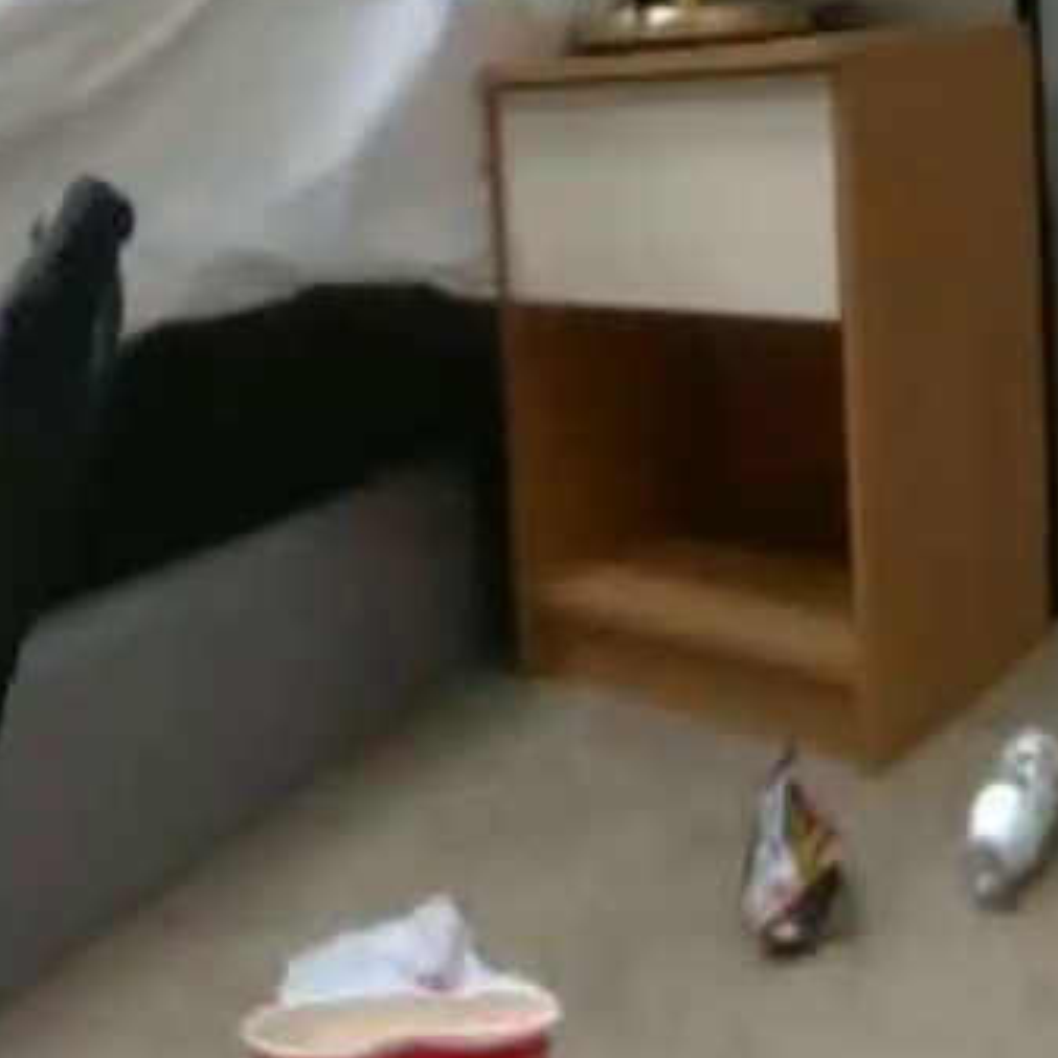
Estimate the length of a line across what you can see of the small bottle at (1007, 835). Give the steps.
True size ≈ 11.7 cm
Edge pixels: (974, 903), (1057, 738)
Size in the image = √((1057 − 974)² + (903 − 738)²) = 185 px
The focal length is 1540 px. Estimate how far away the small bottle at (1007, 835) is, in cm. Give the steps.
Distance = focal length × true size / size in the image = 1540 × 11.7 / 185 = 97.4 cm
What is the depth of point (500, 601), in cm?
148.7
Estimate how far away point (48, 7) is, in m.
0.97
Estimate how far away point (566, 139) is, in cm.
131.7
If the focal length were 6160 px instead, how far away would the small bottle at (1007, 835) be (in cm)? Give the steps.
Distance = focal length × true size / size in the image = 6160 × 11.7 / 185 = 389.6 cm
